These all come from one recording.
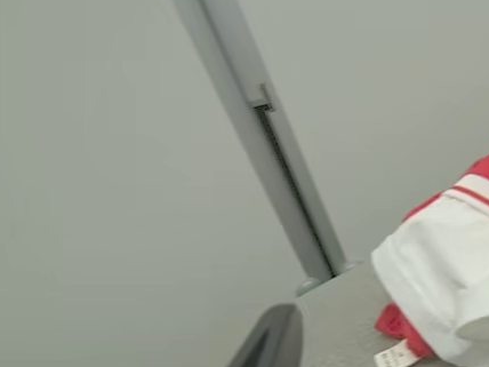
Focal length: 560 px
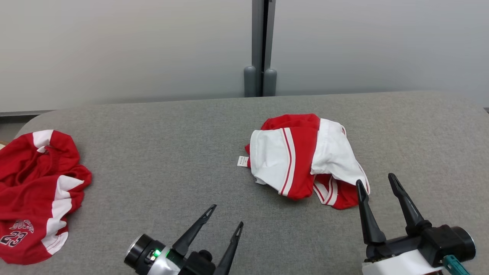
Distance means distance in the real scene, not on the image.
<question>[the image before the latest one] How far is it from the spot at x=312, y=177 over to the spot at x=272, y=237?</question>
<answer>3.7 in</answer>
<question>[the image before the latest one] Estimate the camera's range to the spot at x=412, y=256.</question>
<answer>11.4 in</answer>
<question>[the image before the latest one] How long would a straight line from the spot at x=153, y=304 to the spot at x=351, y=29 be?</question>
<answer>16.6 in</answer>
